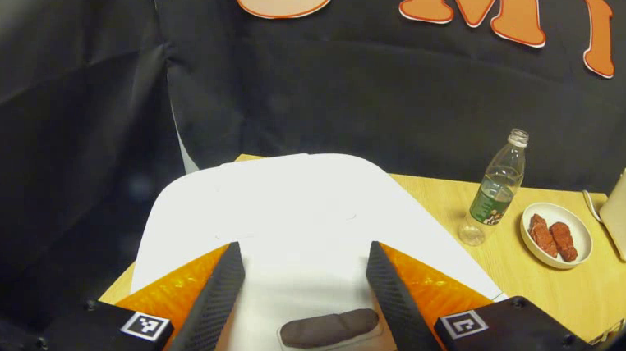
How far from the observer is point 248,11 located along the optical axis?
19.46 inches

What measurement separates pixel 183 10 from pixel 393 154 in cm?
73.0

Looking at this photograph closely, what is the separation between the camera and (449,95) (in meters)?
0.491

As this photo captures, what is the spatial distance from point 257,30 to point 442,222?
2.035 feet

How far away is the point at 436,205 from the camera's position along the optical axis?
0.474 meters

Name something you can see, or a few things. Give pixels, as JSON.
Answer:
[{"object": "white rice cooker", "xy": [292, 218]}, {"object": "dark button", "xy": [329, 329]}]

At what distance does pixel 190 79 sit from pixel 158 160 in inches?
12.12

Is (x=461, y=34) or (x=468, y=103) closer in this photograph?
(x=461, y=34)

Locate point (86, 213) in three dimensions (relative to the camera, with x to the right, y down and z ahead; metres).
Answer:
(-0.562, 0.127, 0.472)

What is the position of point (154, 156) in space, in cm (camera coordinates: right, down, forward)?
(-49.2, -5.9, 70.6)

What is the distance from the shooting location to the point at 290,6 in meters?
0.465

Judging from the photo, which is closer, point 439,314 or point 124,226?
point 439,314

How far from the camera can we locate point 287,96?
0.615 metres

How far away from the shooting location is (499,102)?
1.507ft

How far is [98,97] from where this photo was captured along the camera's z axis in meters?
0.453

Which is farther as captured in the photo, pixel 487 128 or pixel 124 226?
pixel 124 226

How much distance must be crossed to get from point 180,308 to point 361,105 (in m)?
0.566

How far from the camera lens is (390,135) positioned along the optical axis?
591 millimetres
